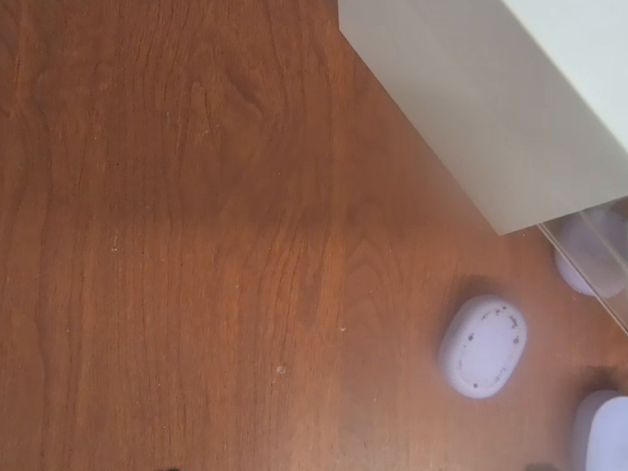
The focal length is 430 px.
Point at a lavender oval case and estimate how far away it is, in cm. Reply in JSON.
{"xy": [487, 336], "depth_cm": 24.8}
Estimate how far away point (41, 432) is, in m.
0.268
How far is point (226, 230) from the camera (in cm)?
27.8
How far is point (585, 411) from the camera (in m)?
0.262
